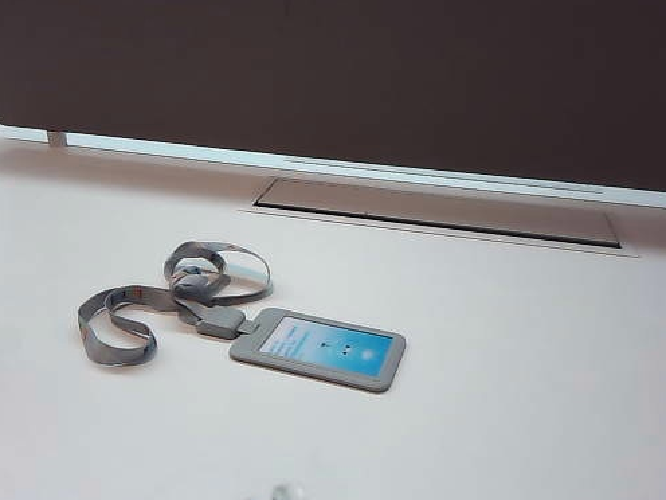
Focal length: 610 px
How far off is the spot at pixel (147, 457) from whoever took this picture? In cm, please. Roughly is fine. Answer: approx. 32 centimeters
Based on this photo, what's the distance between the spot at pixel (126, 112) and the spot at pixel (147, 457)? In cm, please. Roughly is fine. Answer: approx. 56 centimeters
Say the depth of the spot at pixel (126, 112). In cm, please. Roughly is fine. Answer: approx. 77 centimeters
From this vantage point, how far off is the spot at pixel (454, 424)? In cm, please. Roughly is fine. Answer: approx. 35 centimeters
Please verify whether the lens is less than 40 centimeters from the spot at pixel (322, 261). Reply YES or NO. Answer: NO
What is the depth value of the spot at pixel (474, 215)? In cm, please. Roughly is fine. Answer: approx. 66 centimeters
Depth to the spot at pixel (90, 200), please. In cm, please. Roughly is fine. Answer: approx. 64 centimeters
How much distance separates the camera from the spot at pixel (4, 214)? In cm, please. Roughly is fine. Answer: approx. 60 centimeters
